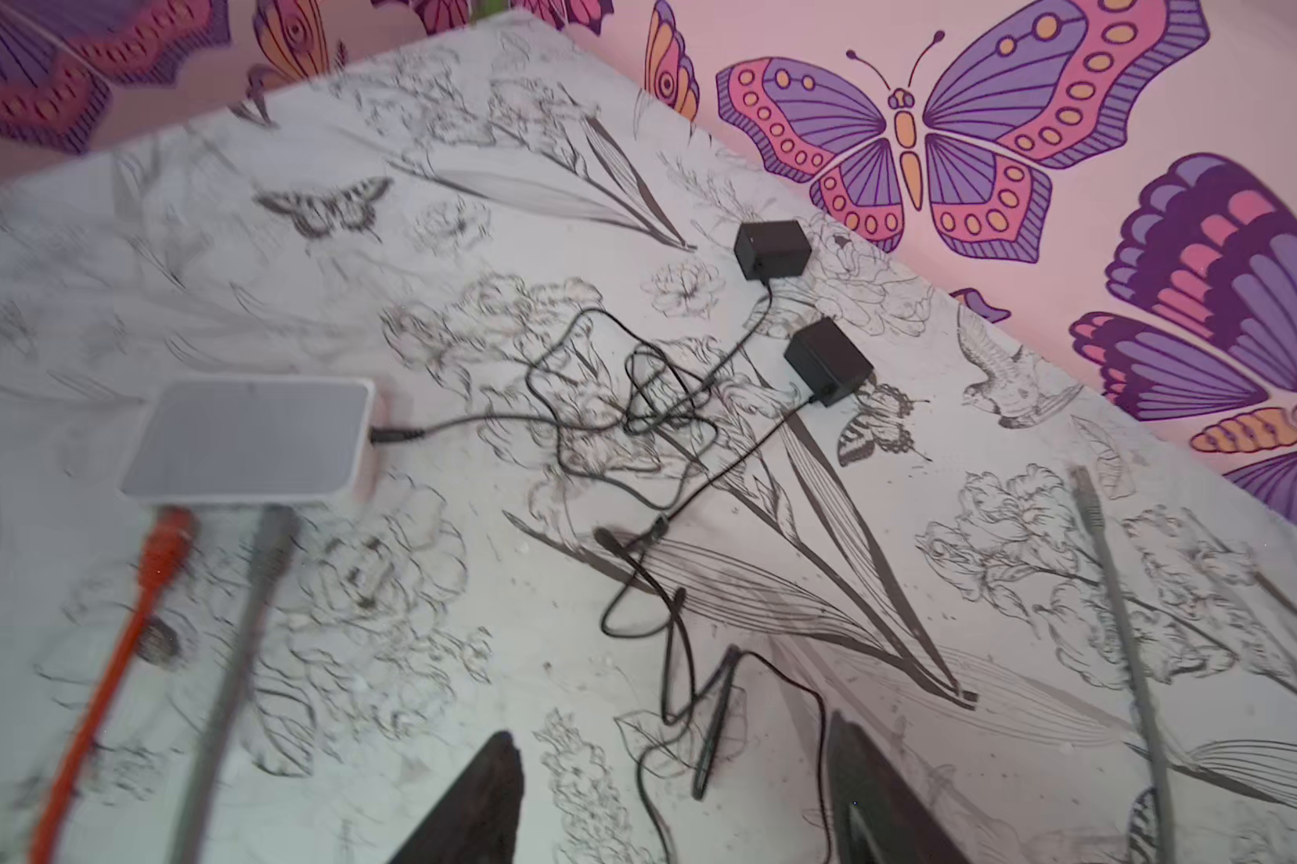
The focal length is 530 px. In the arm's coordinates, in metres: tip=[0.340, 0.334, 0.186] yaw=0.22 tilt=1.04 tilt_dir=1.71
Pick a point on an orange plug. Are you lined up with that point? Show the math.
Orange plug: at (165, 549)
Going straight down, the gripper lands at: (619, 797)
Error right in the picture: about -0.217 m
Error up in the picture: about 0.093 m
Picture right, in the arm's axes = (cos(yaw), sin(yaw)) = (cos(0.22), sin(0.22)) = (0.976, 0.218)
Picture up, in the arm's axes = (-sin(yaw), cos(yaw)) = (-0.218, 0.976)
Move = error right * picture right + error up * picture up = -0.217 * (0.976, 0.218) + 0.093 * (-0.218, 0.976) = (-0.232, 0.043) m
New position = tip + move = (0.340, 0.334) + (-0.232, 0.043) = (0.108, 0.377) m
Distance to move = sqrt((-0.232)^2 + 0.043^2) = 0.236 m
Lined up (within 0.02 m)? 0.236 >= 0.02, so no
